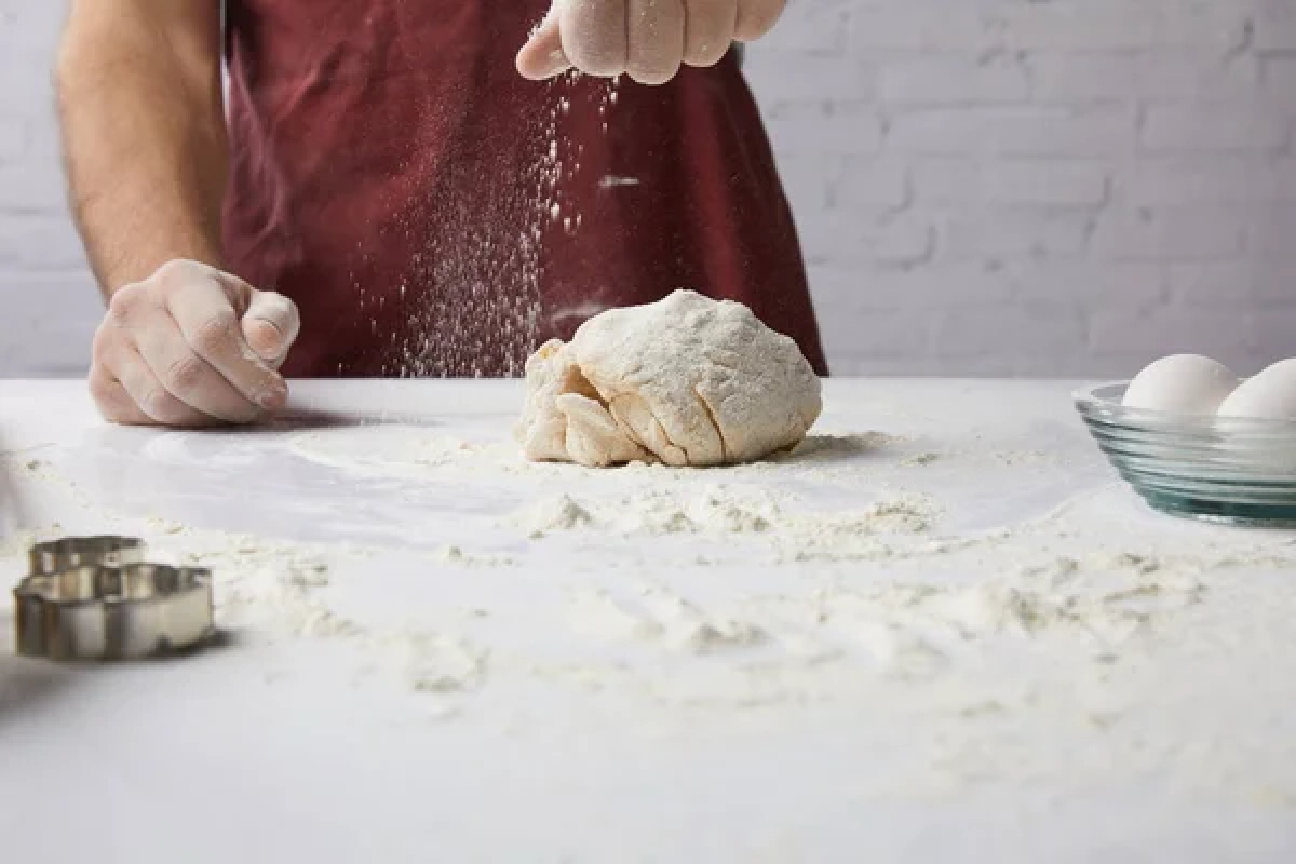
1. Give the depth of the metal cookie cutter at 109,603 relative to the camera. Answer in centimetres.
Roughly 81.8 centimetres from the viewpoint.
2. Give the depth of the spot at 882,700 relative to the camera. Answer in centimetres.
Roughly 79.6 centimetres from the viewpoint.
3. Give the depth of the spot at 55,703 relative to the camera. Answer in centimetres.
Roughly 78.7 centimetres from the viewpoint.
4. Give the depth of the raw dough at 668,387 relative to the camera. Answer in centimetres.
Roughly 117.0 centimetres from the viewpoint.
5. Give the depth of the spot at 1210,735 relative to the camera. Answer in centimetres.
Roughly 77.1 centimetres from the viewpoint.
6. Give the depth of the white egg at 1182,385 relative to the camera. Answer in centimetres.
Roughly 105.6 centimetres from the viewpoint.
